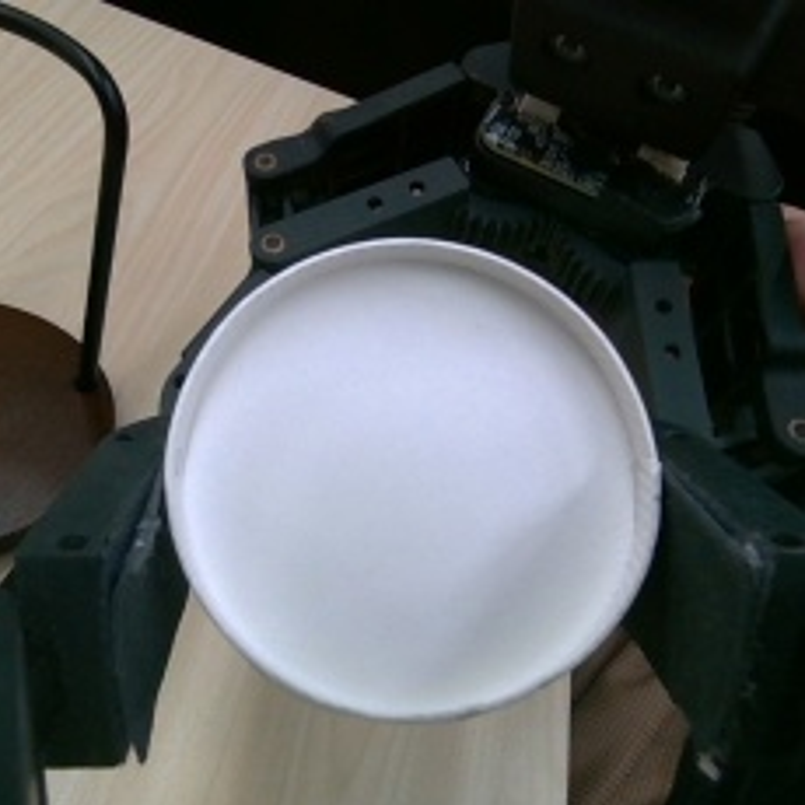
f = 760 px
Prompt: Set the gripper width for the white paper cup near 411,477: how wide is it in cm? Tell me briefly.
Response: roughly 5.2 centimetres

